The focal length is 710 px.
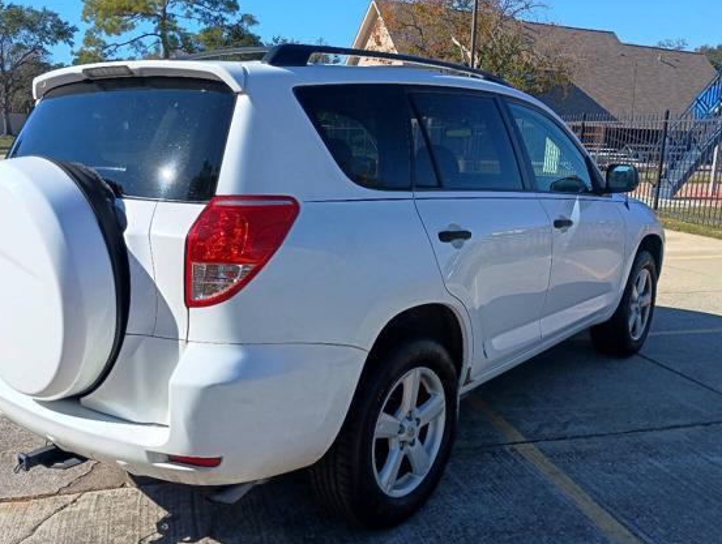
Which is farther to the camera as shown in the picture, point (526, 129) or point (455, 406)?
point (526, 129)

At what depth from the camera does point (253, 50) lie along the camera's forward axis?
10.2 ft

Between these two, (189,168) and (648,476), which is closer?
(189,168)

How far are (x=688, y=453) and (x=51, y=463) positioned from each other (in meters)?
3.21

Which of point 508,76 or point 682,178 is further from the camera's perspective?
point 508,76

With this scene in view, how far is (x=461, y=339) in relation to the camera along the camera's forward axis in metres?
3.38

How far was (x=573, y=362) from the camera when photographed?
542cm

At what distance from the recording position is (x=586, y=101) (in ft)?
123

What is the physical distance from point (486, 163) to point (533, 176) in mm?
471

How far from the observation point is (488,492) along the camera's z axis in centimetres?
340

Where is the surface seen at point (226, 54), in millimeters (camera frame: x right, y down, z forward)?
(-612, -991, 3237)

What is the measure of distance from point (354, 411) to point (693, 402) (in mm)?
2903

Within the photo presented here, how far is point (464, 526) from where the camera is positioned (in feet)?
10.2

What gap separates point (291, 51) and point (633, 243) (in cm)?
334

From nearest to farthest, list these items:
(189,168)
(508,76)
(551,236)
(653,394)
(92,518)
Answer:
1. (189,168)
2. (92,518)
3. (551,236)
4. (653,394)
5. (508,76)

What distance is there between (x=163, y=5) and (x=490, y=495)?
3838 centimetres

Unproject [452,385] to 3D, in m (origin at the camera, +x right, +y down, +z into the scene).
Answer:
(0.42, 0.52, 3.28)

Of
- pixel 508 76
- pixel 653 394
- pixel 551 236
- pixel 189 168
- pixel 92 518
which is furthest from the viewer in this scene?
pixel 508 76

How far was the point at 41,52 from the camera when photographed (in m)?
68.4

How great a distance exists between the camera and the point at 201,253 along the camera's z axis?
2.30 meters

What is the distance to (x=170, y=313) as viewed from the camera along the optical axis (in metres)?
2.34

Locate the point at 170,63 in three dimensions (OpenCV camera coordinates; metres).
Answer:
(-0.70, -0.76, 2.60)

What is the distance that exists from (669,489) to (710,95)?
819 inches
